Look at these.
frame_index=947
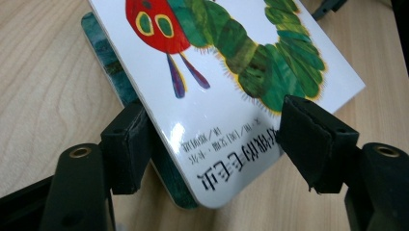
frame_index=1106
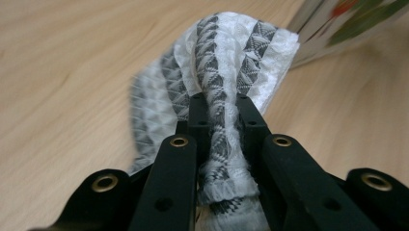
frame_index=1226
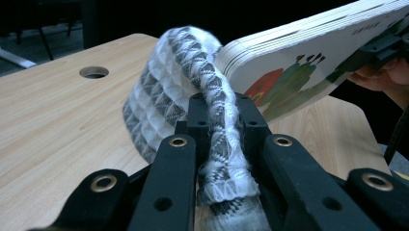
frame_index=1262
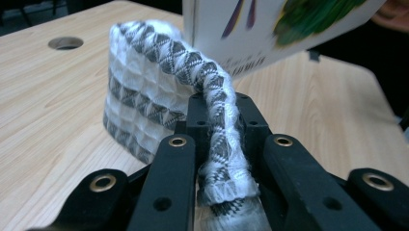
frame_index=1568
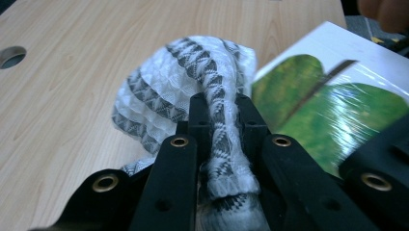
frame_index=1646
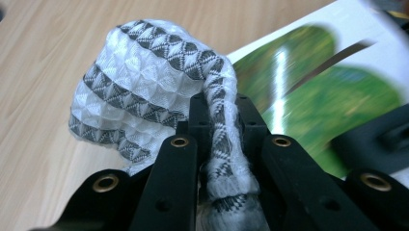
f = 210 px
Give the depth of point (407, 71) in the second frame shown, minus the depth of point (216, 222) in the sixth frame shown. 7.0 inches
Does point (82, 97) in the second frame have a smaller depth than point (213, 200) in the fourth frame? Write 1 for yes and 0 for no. 0
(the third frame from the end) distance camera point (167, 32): 4.2 inches
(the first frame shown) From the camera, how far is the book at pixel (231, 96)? 3.9 inches
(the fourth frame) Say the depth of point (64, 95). 9.7 inches
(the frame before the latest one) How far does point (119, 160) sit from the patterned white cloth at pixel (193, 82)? 6.3 inches
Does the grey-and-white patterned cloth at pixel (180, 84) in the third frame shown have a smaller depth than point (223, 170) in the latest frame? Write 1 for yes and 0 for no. 0
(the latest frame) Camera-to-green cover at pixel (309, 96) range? 4.6 inches
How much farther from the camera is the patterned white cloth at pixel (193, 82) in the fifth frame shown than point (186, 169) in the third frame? 2.2 inches
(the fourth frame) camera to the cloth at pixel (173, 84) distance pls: 4.4 inches
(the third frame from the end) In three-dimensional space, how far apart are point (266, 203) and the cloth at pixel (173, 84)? 2.8 inches
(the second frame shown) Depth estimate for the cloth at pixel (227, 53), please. 4.8 inches
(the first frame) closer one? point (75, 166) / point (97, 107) Point (75, 166)
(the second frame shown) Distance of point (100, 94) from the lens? 6.7 inches
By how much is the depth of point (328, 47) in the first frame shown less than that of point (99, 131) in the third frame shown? 4.0 inches
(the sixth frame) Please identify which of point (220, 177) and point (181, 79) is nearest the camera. Point (220, 177)
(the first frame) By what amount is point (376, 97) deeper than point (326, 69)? 1.7 inches
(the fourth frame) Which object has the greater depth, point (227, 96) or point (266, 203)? Point (227, 96)
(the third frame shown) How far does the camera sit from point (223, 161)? 3.1 inches
